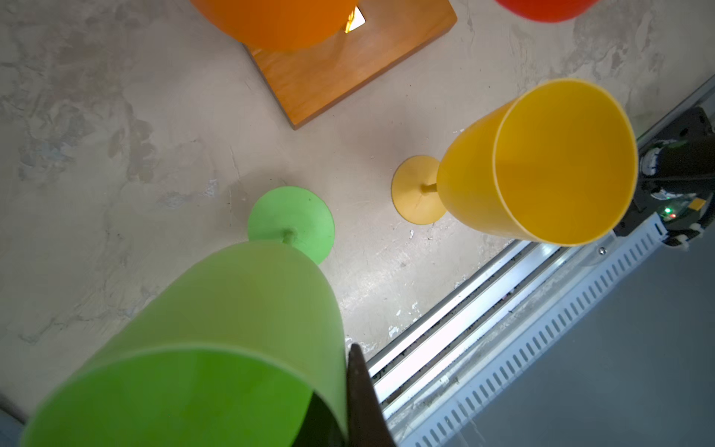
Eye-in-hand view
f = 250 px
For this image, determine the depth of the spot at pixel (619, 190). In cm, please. 13.7 cm.
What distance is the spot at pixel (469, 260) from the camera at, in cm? 30.2 cm.
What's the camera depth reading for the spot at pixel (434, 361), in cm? 30.3 cm.
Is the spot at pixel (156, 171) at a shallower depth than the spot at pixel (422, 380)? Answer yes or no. Yes.
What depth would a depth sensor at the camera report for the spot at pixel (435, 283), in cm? 29.6 cm.
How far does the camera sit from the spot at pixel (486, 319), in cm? 30.9 cm.
